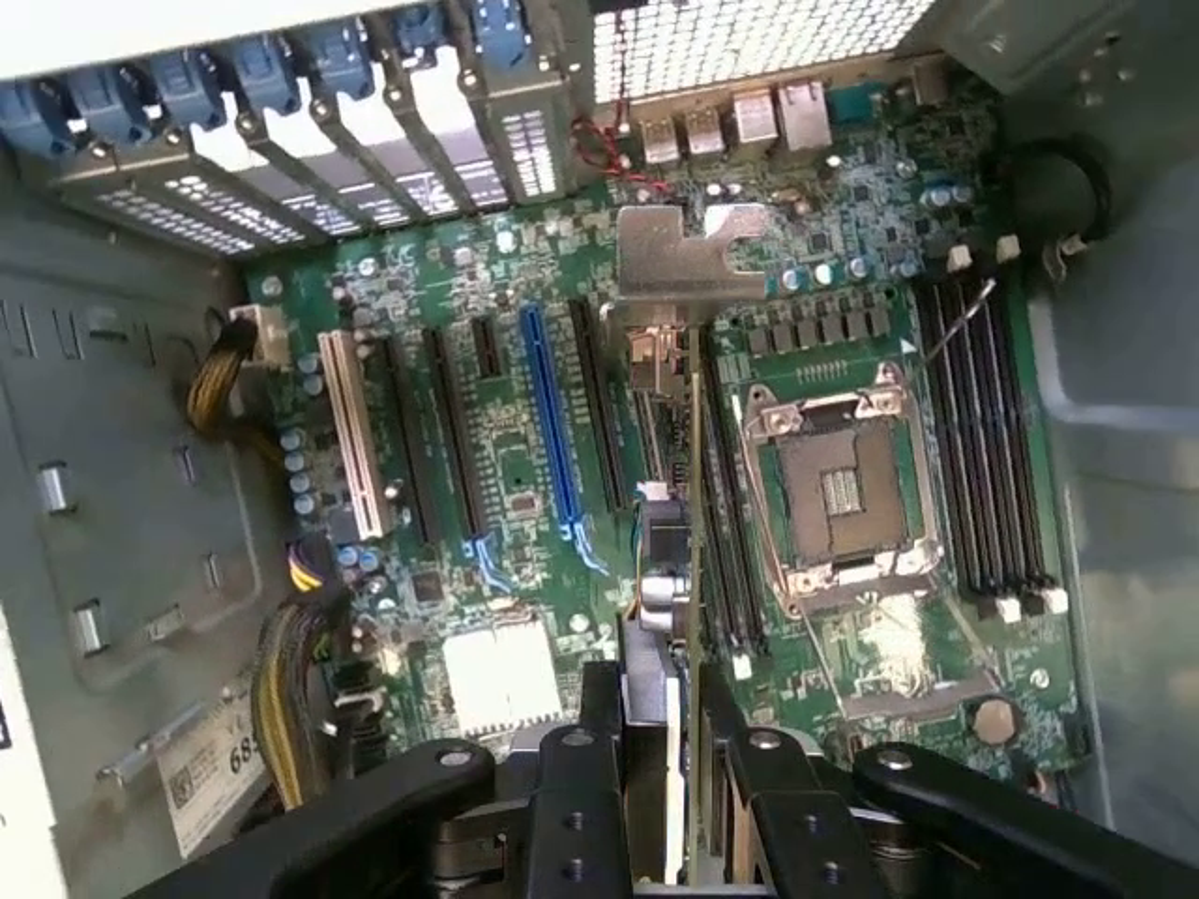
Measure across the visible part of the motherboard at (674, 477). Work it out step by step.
Physical size ~ 30.7 cm
Endpoints: (326, 535), (1038, 418)
Size in the image = sqrt((1038 - 326)**2 + (535 - 418)**2) = 722 px
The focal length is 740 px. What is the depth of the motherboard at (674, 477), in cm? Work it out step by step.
Depth = focal length * physical size / size in the image = 740 * 30.7 / 722 = 31.5 cm
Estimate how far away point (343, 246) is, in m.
0.308
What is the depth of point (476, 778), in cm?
9.6
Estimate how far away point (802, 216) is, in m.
0.306
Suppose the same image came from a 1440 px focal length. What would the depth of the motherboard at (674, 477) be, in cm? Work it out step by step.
Depth = focal length * physical size / size in the image = 1440 * 30.7 / 722 = 61.2 cm
